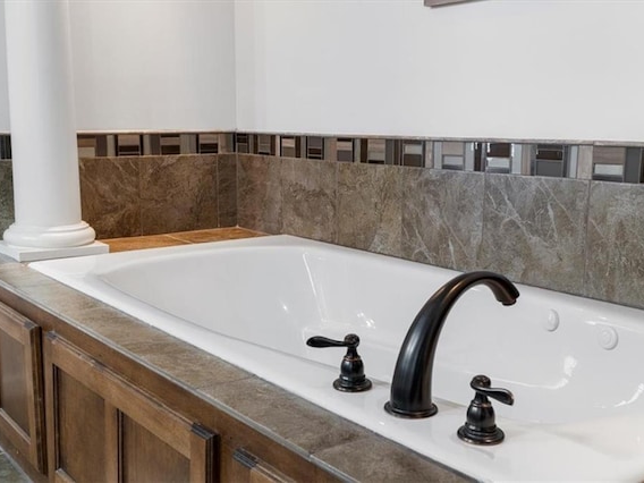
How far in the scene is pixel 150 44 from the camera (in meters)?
3.23

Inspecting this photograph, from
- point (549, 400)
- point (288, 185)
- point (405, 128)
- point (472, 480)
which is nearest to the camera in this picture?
point (472, 480)

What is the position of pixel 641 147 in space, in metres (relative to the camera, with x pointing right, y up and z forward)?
(0.80, 0.24, 1.93)

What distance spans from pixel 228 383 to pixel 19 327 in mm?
982

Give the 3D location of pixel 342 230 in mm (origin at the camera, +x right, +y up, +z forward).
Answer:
(80, 41, 2938)

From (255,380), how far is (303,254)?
141cm

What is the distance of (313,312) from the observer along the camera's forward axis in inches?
111

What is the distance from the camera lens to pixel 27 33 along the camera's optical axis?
267 cm

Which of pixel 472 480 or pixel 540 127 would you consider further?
pixel 540 127

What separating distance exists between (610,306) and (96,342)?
130cm

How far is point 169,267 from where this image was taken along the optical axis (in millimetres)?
2700

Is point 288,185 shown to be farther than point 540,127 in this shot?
Yes

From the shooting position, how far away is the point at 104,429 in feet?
5.92

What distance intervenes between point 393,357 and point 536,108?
0.90 meters

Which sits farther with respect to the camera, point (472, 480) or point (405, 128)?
point (405, 128)

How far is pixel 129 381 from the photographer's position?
1684 mm

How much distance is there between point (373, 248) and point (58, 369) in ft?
3.98

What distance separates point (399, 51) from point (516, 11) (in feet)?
1.66

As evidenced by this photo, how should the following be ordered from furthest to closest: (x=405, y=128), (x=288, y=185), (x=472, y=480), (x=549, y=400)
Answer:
(x=288, y=185) > (x=405, y=128) > (x=549, y=400) > (x=472, y=480)

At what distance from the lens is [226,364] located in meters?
1.59

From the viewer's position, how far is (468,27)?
238cm

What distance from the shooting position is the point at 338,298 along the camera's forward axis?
2.77m

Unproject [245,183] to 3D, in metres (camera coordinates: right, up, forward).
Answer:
(-0.35, 0.27, 3.49)
